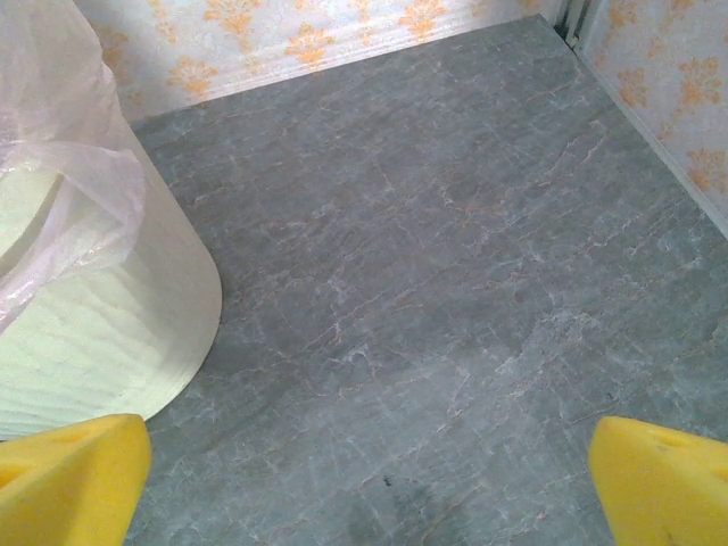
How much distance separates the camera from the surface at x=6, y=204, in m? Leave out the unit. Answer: 0.178
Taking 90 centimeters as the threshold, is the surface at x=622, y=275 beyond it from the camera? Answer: No.
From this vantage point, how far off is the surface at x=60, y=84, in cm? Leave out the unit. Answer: 18.7
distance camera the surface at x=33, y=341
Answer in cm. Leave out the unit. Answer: 21.5
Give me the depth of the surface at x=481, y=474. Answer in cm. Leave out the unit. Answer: 32.9
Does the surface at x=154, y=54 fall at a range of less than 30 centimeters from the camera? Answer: No.
